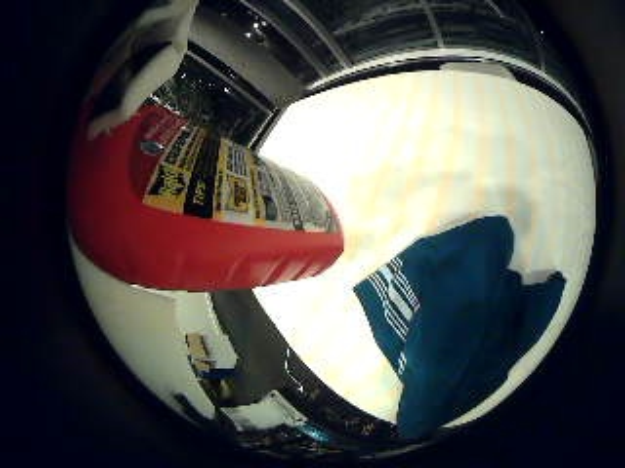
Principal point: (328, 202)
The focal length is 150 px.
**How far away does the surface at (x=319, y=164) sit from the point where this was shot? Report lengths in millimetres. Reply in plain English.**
486 mm.

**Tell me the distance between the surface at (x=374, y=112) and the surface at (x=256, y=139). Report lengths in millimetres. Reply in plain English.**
Somewhere around 2950 mm.

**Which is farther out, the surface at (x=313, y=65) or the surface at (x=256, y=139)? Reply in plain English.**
Probably the surface at (x=256, y=139).

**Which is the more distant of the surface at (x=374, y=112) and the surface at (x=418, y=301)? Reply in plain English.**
My answer is the surface at (x=374, y=112).

